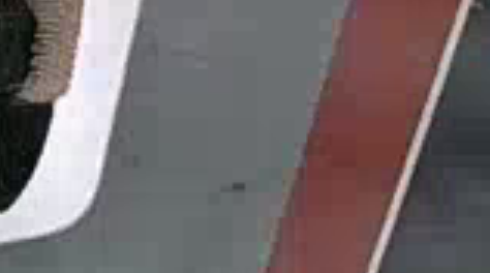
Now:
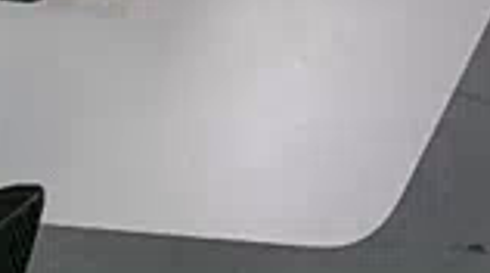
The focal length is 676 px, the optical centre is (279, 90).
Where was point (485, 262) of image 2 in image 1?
[248, 196]
